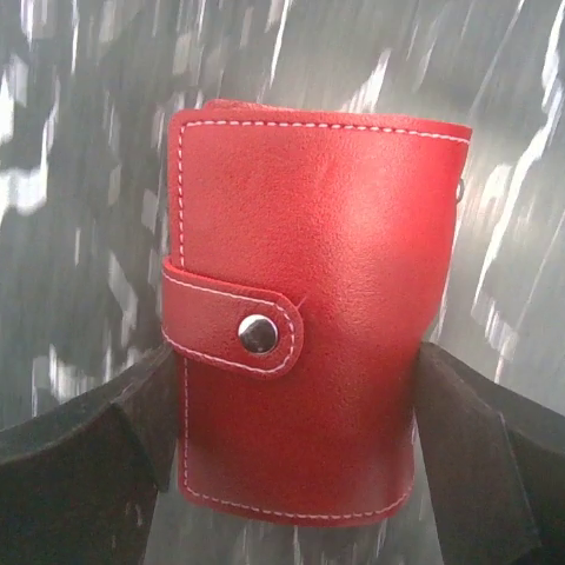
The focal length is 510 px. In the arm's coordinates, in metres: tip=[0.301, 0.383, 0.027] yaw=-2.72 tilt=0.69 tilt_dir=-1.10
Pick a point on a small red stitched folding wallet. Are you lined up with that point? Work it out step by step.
Small red stitched folding wallet: pixel (314, 191)
Spot straight below the gripper: (300, 353)
Gap right in the image: about 0.004 m
Gap up in the image: about 0.046 m
Image right, in the arm's axes = (cos(yaw), sin(yaw)) = (cos(-2.72), sin(-2.72)) = (-0.912, -0.409)
Image up, in the arm's axes = (-sin(yaw), cos(yaw)) = (0.409, -0.912)
Move = gap right * image right + gap up * image up = 0.004 * (-0.912, -0.409) + 0.046 * (0.409, -0.912) = (0.015, -0.044) m
Goal = tip + move = (0.301, 0.383) + (0.015, -0.044) = (0.316, 0.339) m
Distance to move = sqrt(0.015^2 + (-0.044)^2) = 0.046 m
Lined up (within 0.02 m)? 0.046 >= 0.02, so no
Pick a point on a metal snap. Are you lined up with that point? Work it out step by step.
Metal snap: pixel (256, 330)
Spot straight below the gripper: (300, 353)
Gap right in the image: about -0.009 m
Gap up in the image: about 0.015 m
Image right, in the arm's axes = (cos(yaw), sin(yaw)) = (cos(-2.72), sin(-2.72)) = (-0.912, -0.409)
Image up, in the arm's axes = (-sin(yaw), cos(yaw)) = (0.409, -0.912)
Move = gap right * image right + gap up * image up = -0.009 * (-0.912, -0.409) + 0.015 * (0.409, -0.912) = (0.014, -0.010) m
Goal = tip + move = (0.301, 0.383) + (0.014, -0.010) = (0.315, 0.373) m
Distance to move = sqrt(0.014^2 + (-0.010)^2) = 0.017 m
Lined up (within 0.02 m)? 0.017 < 0.02, so yes
